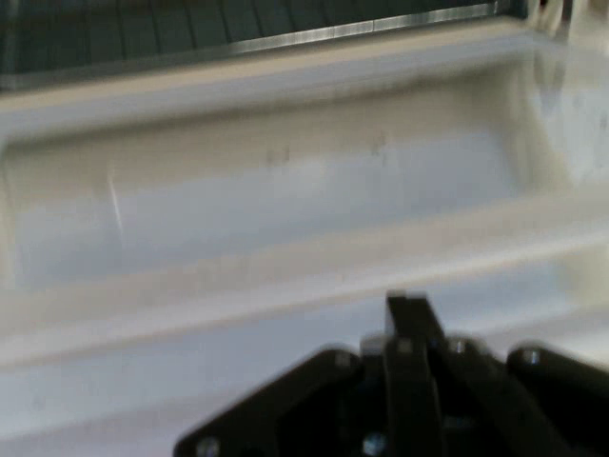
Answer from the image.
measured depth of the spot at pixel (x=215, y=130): 41.6 centimetres
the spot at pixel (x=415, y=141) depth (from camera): 41.3 centimetres
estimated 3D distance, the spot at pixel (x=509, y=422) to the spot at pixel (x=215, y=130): 34.6 centimetres
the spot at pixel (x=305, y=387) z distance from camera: 11.9 centimetres
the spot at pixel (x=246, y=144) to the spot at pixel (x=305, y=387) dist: 31.1 centimetres
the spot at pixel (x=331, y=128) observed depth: 41.9 centimetres
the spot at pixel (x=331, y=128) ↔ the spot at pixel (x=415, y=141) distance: 6.1 centimetres
